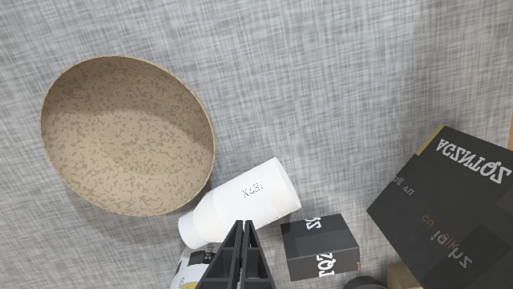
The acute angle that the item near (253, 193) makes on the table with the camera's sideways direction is 29°.
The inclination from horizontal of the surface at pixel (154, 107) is 0°.
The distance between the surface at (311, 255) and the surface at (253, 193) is 6.9 cm.
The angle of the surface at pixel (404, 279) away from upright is 0°.
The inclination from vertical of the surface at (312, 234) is 0°.
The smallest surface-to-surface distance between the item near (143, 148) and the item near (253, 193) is 0.8 cm.
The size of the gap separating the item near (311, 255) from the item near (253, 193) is 2.6 cm.
